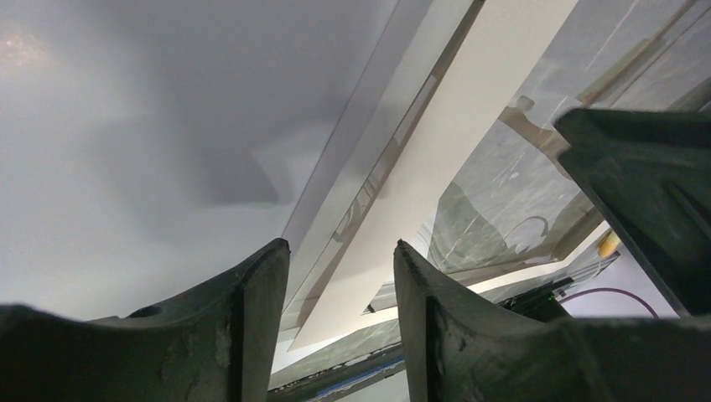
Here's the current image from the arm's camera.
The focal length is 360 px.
### So how far away from us is point (275, 380) in this picture?
A: 486mm
B: 324mm
B: 324mm

### Which of point (318, 368) or point (70, 298) is the shorter distance from the camera?
A: point (318, 368)
B: point (70, 298)
B: point (70, 298)

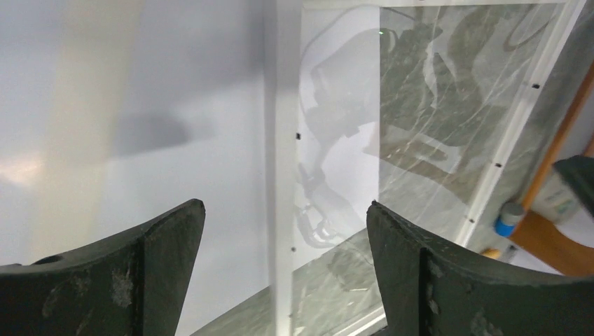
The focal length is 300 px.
### So how far away from us is point (185, 145) in this picture?
A: 173mm
B: 648mm
C: 1256mm
D: 334mm
A: 173mm

### Which of point (157, 206) or point (44, 67) is the shorter distance from the camera?
A: point (157, 206)
B: point (44, 67)
B: point (44, 67)

